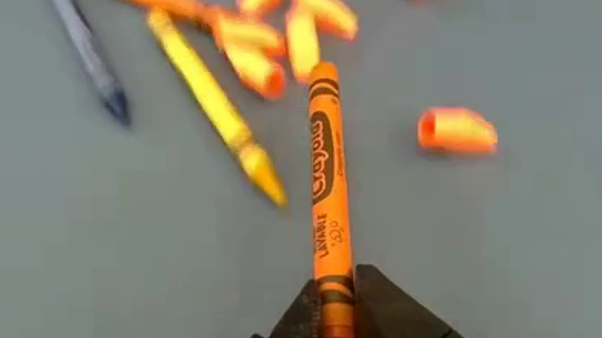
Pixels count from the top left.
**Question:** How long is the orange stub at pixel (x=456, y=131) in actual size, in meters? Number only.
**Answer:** 0.024

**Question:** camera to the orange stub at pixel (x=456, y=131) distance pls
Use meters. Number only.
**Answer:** 0.154

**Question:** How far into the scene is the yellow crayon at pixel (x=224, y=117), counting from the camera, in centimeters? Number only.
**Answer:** 15.9

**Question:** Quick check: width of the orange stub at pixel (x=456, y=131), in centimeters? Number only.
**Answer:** 1.4

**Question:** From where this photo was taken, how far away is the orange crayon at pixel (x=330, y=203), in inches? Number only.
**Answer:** 4.3

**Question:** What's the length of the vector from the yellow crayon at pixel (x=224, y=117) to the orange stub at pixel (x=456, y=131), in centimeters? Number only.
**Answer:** 7.3

